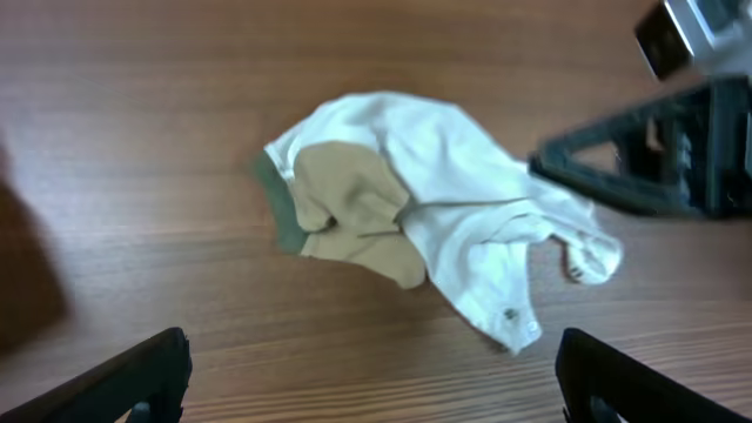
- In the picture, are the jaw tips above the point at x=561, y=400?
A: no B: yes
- B
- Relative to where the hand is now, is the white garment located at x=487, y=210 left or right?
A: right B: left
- A
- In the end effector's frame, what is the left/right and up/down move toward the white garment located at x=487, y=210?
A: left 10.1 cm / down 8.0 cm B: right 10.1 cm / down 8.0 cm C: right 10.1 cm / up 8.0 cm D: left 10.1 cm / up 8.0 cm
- B
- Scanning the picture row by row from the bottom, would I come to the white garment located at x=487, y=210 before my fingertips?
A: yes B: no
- B
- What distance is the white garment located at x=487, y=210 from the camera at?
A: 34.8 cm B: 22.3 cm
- A
